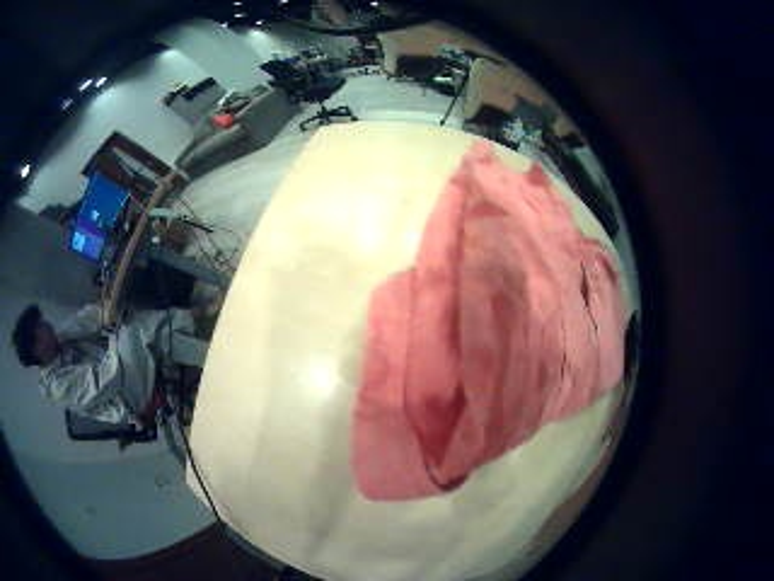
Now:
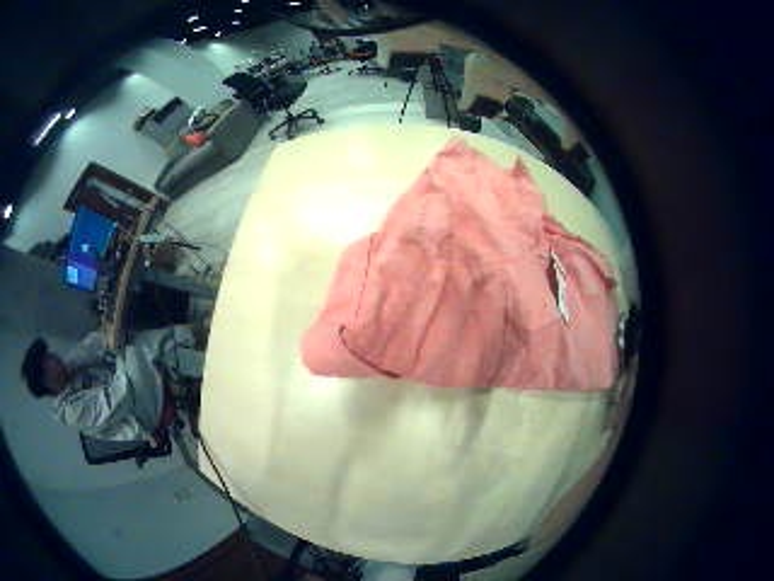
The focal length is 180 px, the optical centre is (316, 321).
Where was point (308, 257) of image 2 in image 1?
[356, 264]
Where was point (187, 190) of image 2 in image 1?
[208, 170]
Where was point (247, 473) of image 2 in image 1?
[241, 502]
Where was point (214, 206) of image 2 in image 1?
[233, 190]
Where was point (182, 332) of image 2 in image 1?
[182, 317]
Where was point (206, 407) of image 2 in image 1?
[200, 423]
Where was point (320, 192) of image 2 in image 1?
[375, 184]
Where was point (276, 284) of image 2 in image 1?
[308, 292]
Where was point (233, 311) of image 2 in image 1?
[244, 315]
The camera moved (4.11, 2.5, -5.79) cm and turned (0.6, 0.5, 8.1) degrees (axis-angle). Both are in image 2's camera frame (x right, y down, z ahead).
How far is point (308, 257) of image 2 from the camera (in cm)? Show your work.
In image 1: (356, 264)
Lens distortion: small
With the camera's turn undone = (356, 264) rotated by (-0.6, -0.5, -8.1) degrees = (346, 261)
Disparity in x = 346 - 308 = 38 px
Pixels from centre = 346 - 316 = 30 px
Depth = (focal length * move right - pixels from centre * move ahead) / disparity = (180 * 4.11 - 30 * (-5.79)) / 38 = (739.8 - (-173.7)) / 38 = 913.5 / 38 = 24.0 cm
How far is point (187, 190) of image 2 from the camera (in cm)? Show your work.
In image 1: (208, 170)
Lens distortion: too large to triangulate
Depth by eye: about 251.0 cm
